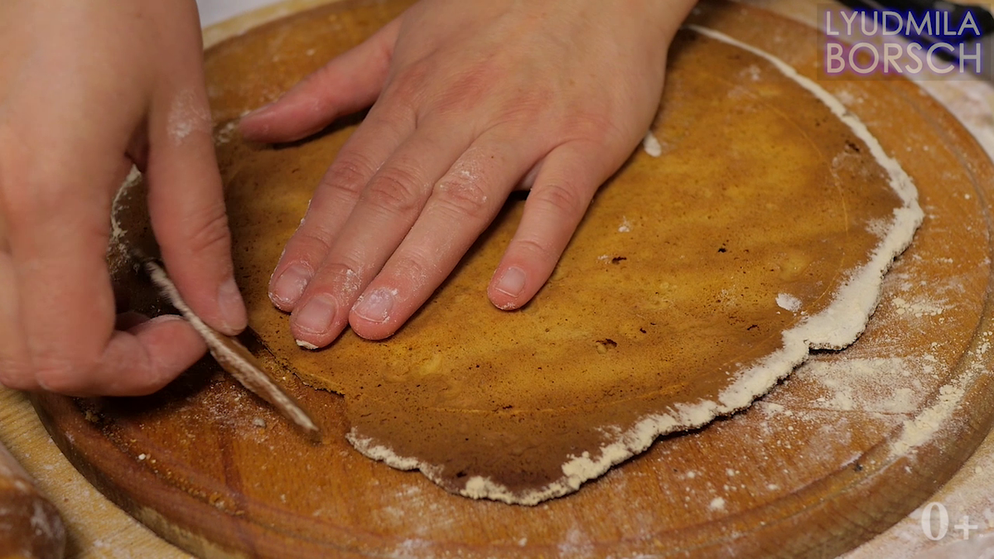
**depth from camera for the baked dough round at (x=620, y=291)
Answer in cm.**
39 centimetres.

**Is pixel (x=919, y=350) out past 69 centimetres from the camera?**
No.

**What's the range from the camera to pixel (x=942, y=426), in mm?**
359 millimetres.

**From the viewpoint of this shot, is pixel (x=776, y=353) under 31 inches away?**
Yes.

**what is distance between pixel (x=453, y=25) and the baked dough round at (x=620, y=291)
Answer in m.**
0.13 metres.

